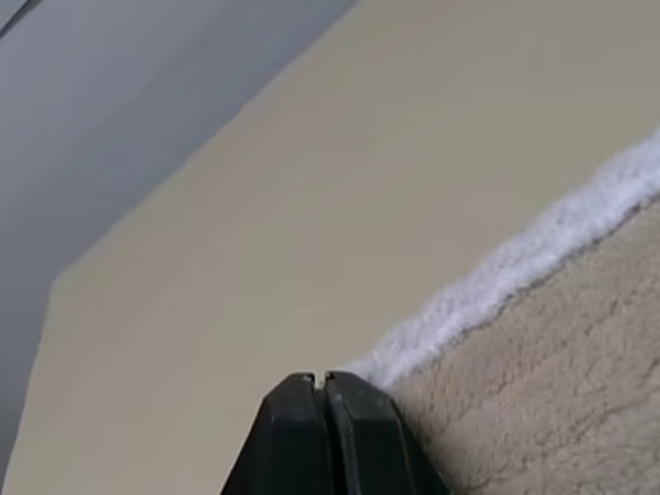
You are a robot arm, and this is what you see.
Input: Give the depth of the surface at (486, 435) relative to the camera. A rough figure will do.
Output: 13 centimeters.
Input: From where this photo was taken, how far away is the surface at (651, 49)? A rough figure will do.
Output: 44 centimeters.
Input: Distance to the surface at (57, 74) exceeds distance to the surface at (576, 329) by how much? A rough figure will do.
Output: 98 centimeters.
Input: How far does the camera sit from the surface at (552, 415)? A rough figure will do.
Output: 12 centimeters.
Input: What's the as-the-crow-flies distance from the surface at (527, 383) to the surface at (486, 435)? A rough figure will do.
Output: 1 centimeter.
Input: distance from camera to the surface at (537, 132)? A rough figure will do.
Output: 46 centimeters.
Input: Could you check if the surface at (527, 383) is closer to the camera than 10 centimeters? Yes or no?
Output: No.
